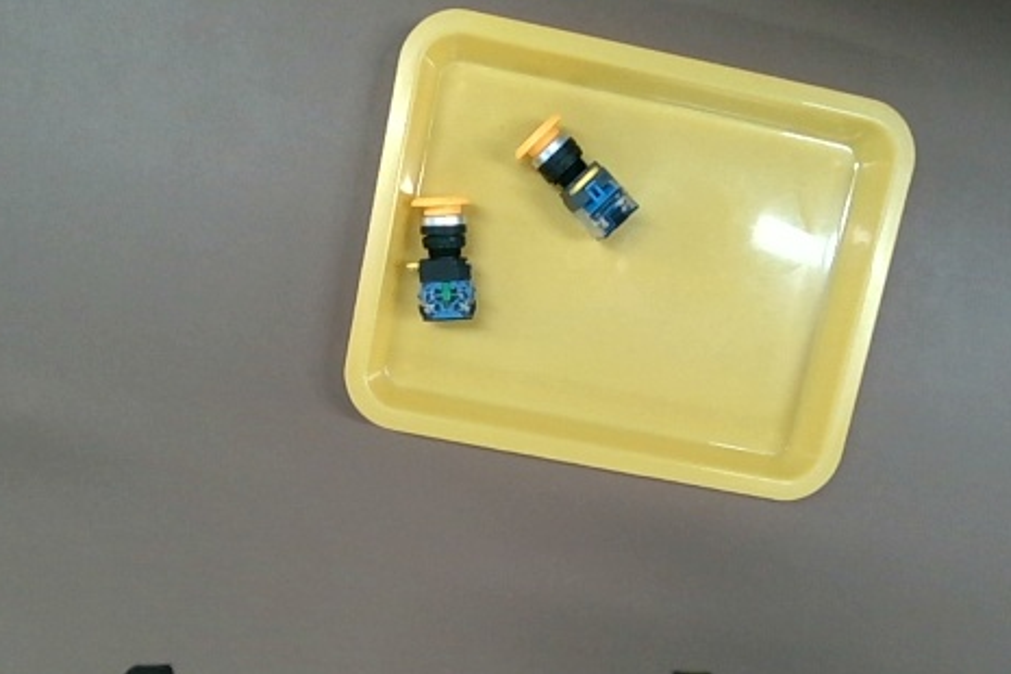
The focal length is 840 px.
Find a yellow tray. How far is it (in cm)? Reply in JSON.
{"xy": [685, 348], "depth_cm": 57.2}
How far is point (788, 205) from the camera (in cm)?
56.0
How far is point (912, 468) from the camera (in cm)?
58.9
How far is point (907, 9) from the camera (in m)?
0.55
